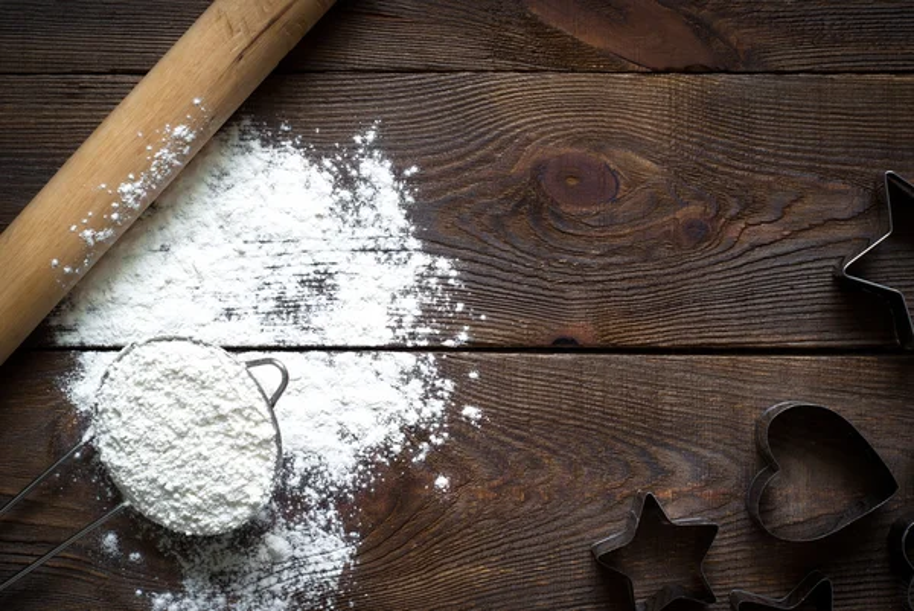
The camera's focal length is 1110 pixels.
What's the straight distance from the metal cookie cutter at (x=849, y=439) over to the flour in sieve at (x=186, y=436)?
35 cm
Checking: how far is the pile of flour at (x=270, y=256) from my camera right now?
60 cm
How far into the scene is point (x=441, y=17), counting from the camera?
61 cm
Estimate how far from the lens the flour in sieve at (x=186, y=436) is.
55 cm
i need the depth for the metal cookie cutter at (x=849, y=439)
61 cm
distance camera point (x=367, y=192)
61 cm
